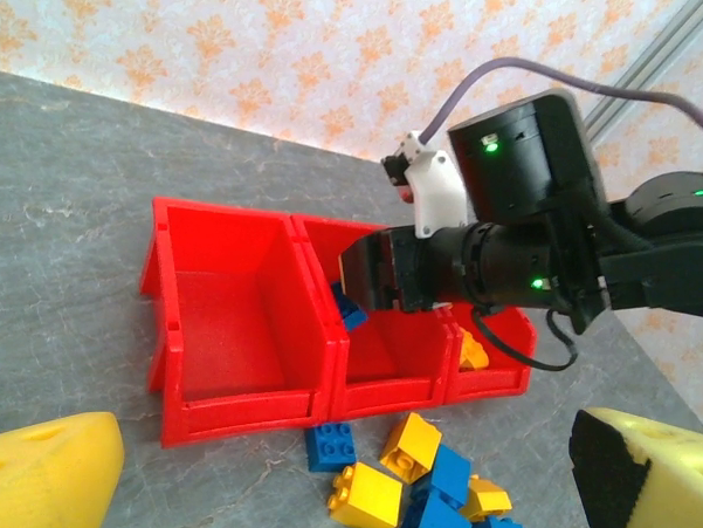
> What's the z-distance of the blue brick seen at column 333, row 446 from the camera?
34.4 cm.
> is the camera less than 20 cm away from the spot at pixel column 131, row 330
No.
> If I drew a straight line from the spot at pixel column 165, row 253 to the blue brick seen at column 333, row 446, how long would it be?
18.9 cm.
